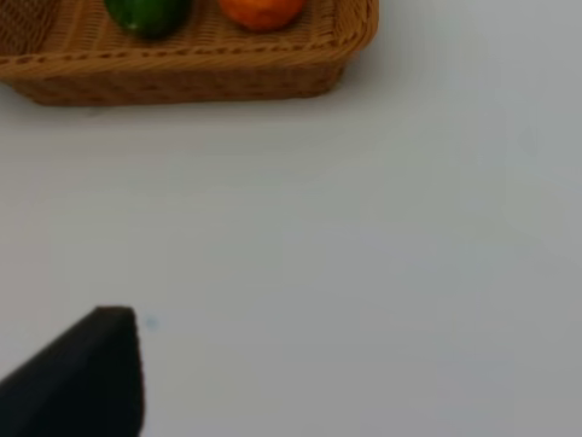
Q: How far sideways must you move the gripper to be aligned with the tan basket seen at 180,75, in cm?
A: 13 left
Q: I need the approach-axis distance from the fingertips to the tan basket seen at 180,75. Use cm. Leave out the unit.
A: 39
